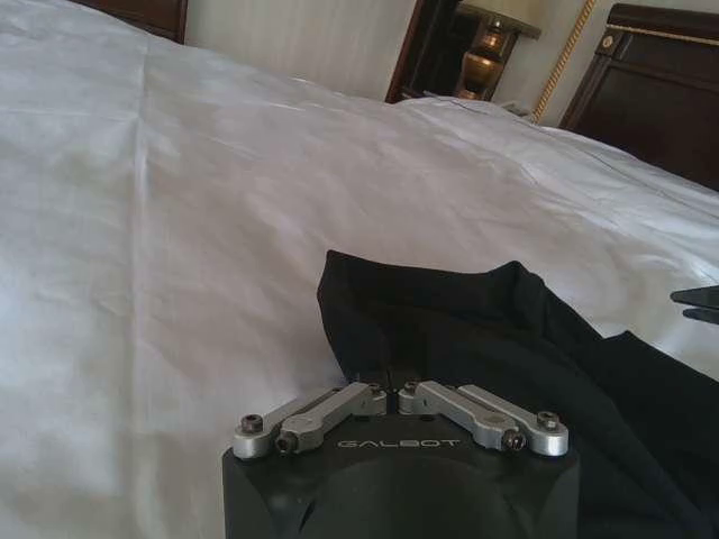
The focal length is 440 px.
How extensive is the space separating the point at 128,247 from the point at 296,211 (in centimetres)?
17.6

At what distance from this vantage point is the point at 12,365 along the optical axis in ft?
0.64

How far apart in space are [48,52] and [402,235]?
60.1 centimetres

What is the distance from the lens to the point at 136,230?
12.08 inches

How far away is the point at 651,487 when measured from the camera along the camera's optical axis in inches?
6.88

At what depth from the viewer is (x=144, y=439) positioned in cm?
18.3

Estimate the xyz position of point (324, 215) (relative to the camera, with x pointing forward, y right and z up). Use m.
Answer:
(0.447, -0.038, 0.061)

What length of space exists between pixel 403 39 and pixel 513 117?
233.3cm

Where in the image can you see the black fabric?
[506, 338]

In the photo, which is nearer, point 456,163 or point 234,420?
point 234,420

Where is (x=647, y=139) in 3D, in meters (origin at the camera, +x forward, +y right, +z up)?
(1.745, 1.135, 0.540)

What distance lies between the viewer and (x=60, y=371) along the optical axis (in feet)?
0.65

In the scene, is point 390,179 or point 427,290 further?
point 390,179

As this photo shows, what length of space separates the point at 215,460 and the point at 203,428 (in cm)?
1.7

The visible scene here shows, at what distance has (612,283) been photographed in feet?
1.88

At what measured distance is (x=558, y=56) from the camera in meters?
2.14

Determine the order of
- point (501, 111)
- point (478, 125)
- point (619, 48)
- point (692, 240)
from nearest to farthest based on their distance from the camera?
point (692, 240) < point (478, 125) < point (501, 111) < point (619, 48)

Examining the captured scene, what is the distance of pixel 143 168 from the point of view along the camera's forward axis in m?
0.40
